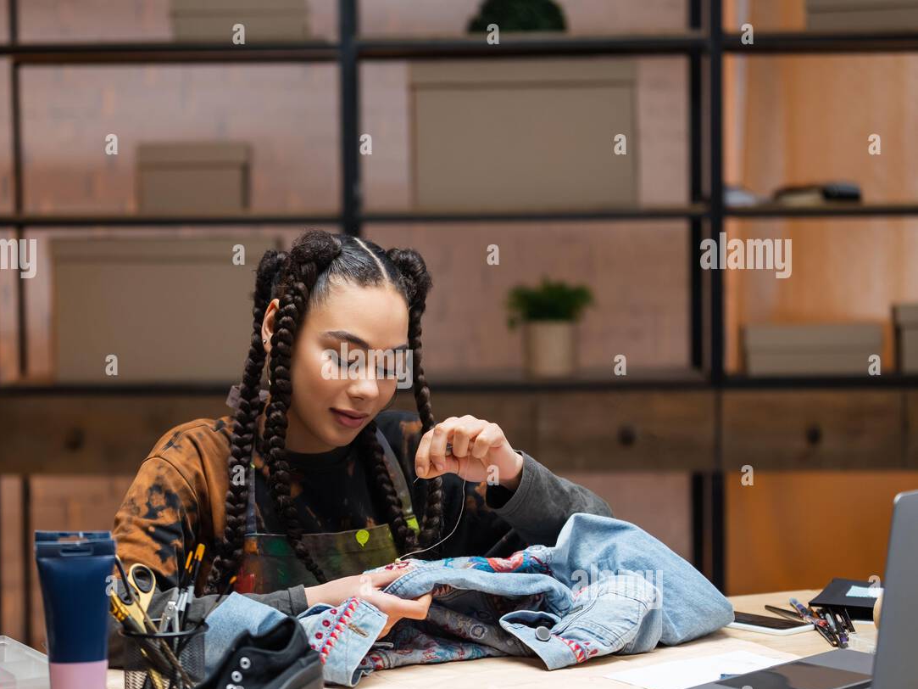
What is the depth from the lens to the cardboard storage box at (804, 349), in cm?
312.9
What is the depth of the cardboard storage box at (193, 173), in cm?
320.3
